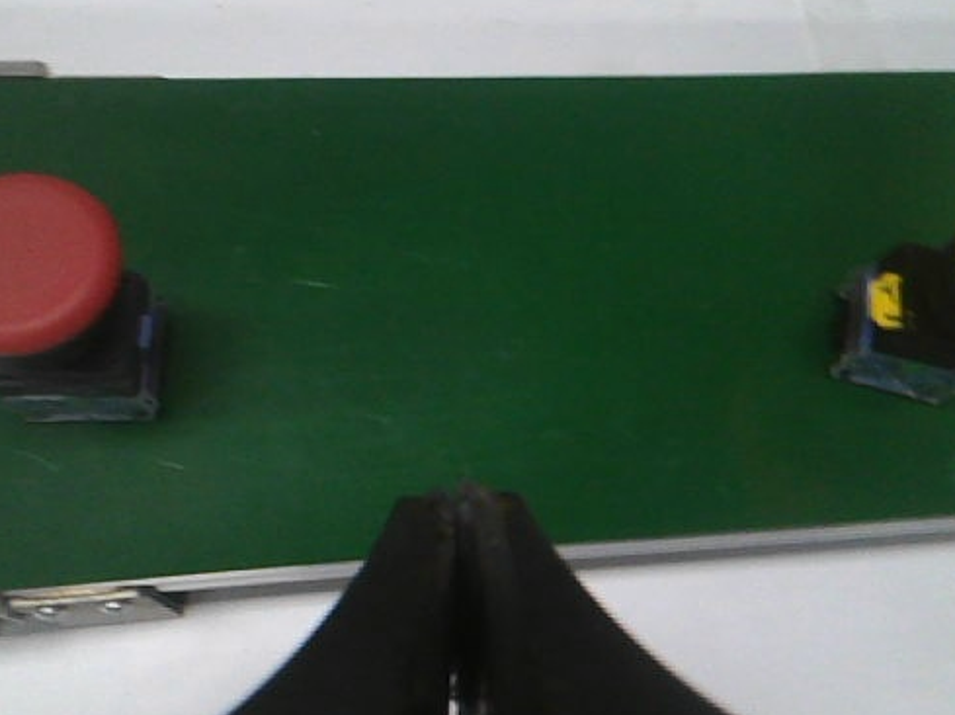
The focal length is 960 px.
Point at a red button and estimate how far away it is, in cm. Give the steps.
Location: (16, 264)
Edge pixels: (17, 174), (17, 354)
Apparent size = 354 - 174 = 180 px
Real size ~ 3.8 cm
Depth = focal length * real size / apparent size = 960 * 3.8 / 180 = 20.3 cm
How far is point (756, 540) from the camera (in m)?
0.268
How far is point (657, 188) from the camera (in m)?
0.294
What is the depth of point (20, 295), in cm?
19.4
